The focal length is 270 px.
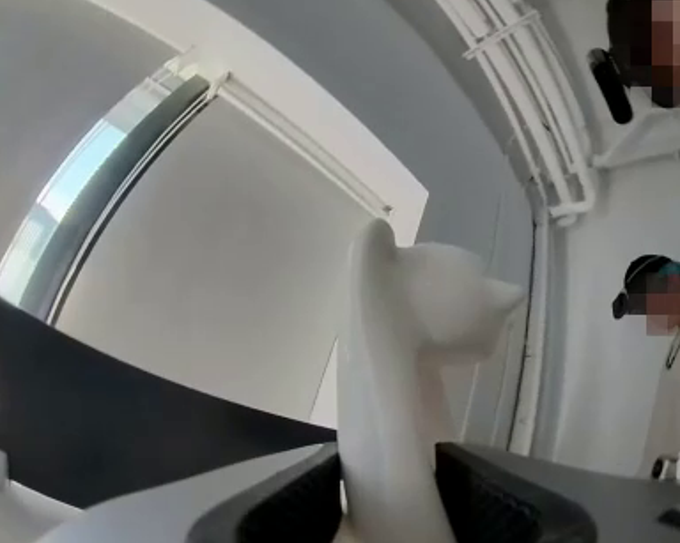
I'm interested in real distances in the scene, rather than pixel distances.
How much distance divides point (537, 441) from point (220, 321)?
1680 millimetres

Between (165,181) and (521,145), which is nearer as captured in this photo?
(165,181)

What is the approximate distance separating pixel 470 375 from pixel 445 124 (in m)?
1.13

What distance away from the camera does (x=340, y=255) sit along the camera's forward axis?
2.983 feet

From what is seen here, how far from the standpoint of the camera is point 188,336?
612mm

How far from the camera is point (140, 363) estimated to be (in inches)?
21.20

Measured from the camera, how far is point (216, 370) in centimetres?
62.7

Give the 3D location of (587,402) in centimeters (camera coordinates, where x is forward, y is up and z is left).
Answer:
(112.2, -79.4, -157.1)

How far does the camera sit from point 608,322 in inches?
50.31

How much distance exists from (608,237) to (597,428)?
1575mm

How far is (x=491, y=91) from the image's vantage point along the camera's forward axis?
4.579 ft

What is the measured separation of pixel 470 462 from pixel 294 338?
73.2 centimetres

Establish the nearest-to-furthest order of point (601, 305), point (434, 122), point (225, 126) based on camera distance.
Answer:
point (225, 126) < point (434, 122) < point (601, 305)

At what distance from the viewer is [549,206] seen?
1793 millimetres

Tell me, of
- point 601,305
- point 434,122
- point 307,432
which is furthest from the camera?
point 601,305

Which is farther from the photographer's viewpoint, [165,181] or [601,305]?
[601,305]

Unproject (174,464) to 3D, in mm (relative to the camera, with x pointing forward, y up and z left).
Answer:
(309, -268, 259)

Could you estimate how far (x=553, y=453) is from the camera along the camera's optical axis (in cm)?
109.4

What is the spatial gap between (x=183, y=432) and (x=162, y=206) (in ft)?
1.78

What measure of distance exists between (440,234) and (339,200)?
37.5 centimetres

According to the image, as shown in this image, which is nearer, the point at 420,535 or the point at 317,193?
the point at 420,535

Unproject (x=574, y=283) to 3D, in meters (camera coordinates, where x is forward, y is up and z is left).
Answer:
(1.649, -0.026, -1.859)

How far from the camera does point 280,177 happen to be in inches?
32.78
